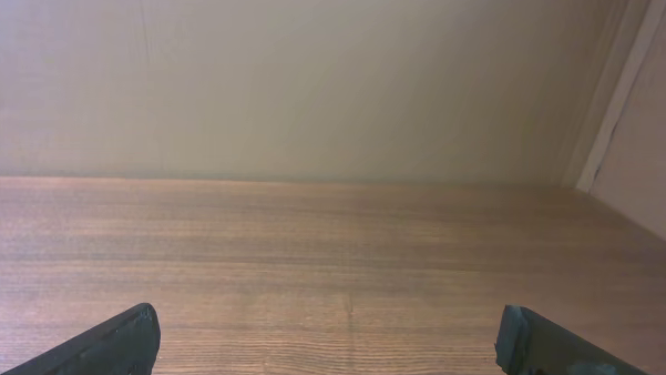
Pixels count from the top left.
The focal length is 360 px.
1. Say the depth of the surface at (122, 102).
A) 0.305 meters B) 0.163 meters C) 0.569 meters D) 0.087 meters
C
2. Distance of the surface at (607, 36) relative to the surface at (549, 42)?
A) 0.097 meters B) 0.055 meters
A
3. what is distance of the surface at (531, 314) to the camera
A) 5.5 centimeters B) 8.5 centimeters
B
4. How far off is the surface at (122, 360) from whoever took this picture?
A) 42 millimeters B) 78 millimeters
B
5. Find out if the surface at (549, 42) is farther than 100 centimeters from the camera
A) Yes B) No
B
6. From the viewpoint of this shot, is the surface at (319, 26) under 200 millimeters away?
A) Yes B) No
B
